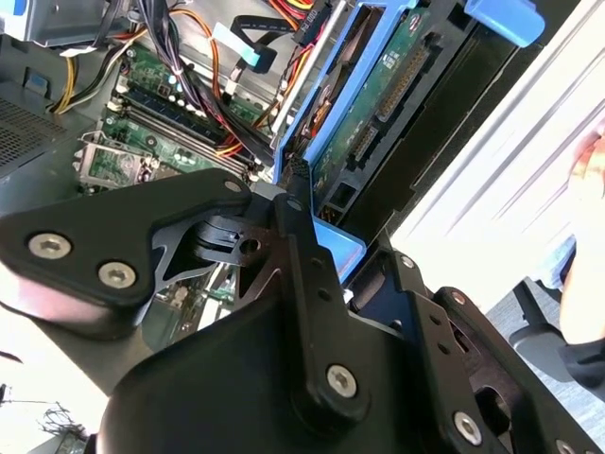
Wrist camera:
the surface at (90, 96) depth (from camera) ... 36.0 cm
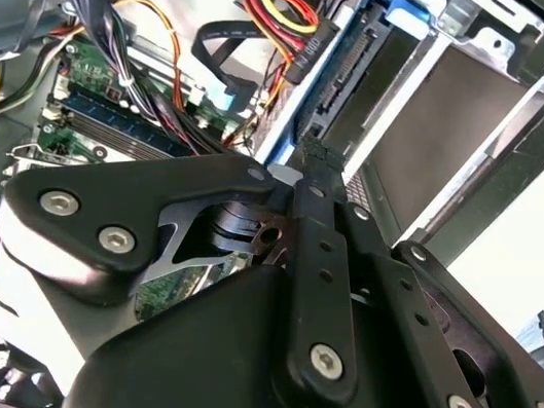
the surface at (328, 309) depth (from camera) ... 7.4 cm
